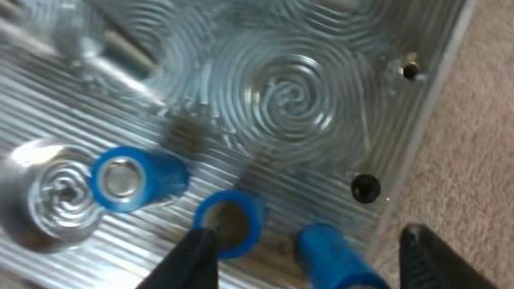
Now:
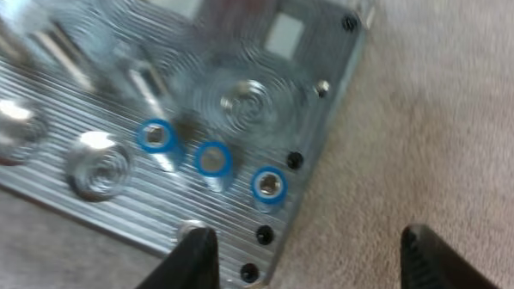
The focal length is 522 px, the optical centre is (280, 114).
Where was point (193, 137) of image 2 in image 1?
[200, 147]
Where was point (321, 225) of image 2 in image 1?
[393, 258]
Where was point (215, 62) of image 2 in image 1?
[234, 19]
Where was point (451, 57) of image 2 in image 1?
out of view
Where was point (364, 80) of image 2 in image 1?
[464, 36]
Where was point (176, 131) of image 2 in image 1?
[172, 137]
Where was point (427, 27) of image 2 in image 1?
out of view
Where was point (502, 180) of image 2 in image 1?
out of view
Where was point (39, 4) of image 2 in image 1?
out of view
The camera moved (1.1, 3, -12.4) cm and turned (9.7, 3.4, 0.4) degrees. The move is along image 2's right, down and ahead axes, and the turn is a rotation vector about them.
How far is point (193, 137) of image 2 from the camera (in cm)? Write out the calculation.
In image 1: (200, 147)
Lens distortion: small
With the camera's turn undone = (200, 147) rotated by (-9.7, -3.4, -0.4) degrees = (166, 239)
Parallax in y = 239 - 137 = 102 px
Pixels from centre = 239 - 114 = 125 px
Depth = (focal length · move down - pixels from centre · move ahead) / parallax = (522 · 3 - 125 · (-12.4)) / 102 = (1566 - (-1550)) / 102 = 3116 / 102 = 30.5 cm
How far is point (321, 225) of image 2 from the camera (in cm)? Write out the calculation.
In image 1: (393, 258)
Lens distortion: small
With the camera's turn undone = (393, 258) rotated by (-9.7, -3.4, -0.4) degrees = (368, 356)
Parallax in y = 356 - 225 = 131 px
Pixels from centre = 356 - 114 = 242 px
Depth = (focal length · move down - pixels from centre · move ahead) / parallax = (522 · 3 - 242 · (-12.4)) / 131 = (1566 - (-3000.8)) / 131 = 4566.8 / 131 = 34.9 cm
